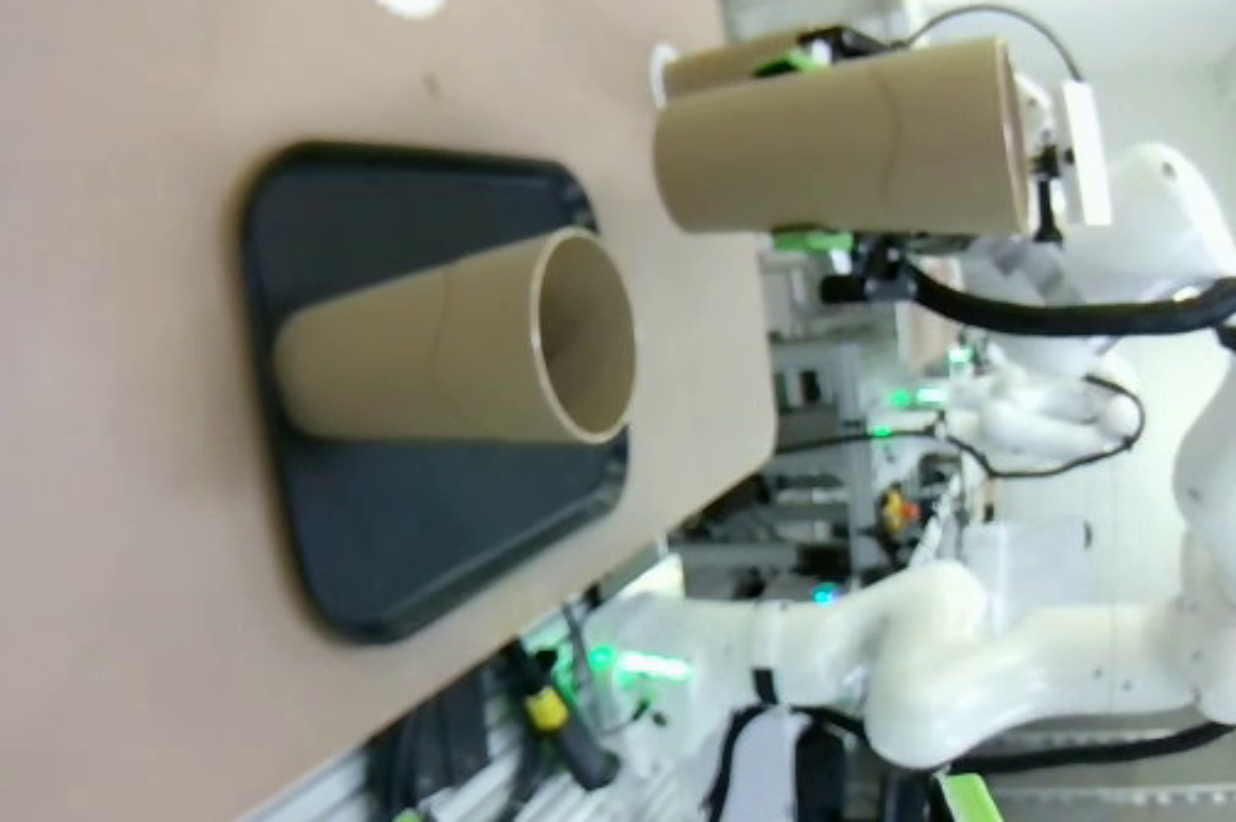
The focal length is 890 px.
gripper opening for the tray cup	0.072m
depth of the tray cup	0.337m
